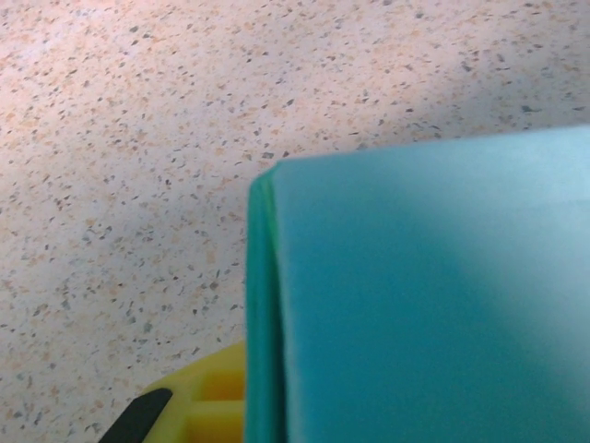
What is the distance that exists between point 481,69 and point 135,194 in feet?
0.534

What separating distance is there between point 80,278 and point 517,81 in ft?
0.667

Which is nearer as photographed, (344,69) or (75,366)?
(75,366)

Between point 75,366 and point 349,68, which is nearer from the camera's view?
point 75,366

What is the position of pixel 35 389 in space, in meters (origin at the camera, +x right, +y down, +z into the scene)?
(-0.096, 0.062, 0.131)

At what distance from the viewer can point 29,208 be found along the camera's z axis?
0.512 ft

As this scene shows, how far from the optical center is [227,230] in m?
0.145

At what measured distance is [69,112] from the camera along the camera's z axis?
17.1cm

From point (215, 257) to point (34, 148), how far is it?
10.6cm

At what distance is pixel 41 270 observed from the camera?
146mm

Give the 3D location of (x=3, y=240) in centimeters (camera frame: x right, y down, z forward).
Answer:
(-12.5, 0.8, 15.2)

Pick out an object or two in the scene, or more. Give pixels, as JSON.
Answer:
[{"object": "teal panel", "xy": [424, 296]}]

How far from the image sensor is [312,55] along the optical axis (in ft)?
0.557

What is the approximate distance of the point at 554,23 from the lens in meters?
0.164

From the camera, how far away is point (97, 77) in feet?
0.579

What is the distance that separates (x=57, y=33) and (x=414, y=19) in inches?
7.26

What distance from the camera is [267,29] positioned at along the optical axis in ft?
0.582
